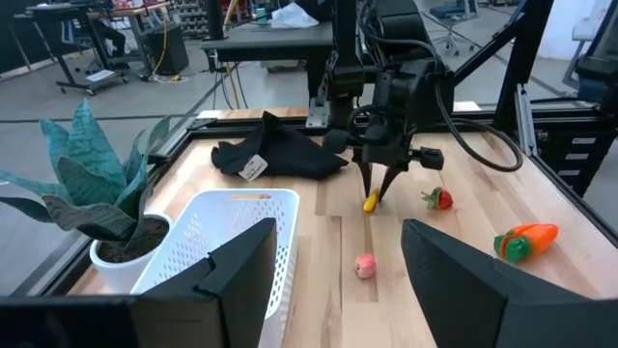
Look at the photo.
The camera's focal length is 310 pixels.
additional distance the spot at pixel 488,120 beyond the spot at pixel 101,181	0.807 meters
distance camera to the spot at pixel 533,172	0.820 meters
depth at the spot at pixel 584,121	1.159 meters
